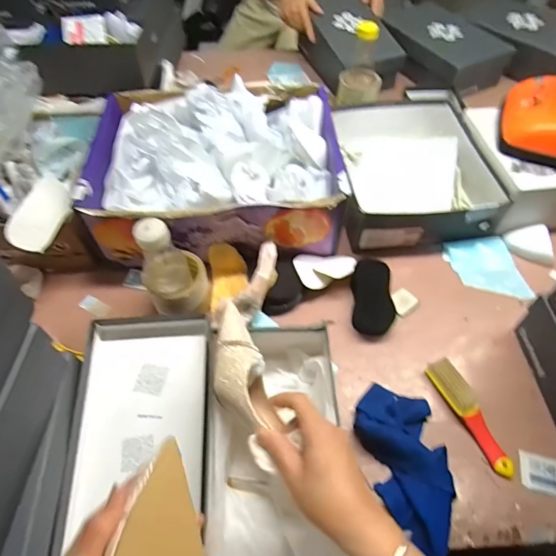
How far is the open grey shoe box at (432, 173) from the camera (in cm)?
76.7
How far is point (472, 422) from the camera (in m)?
0.522
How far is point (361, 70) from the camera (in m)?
0.842
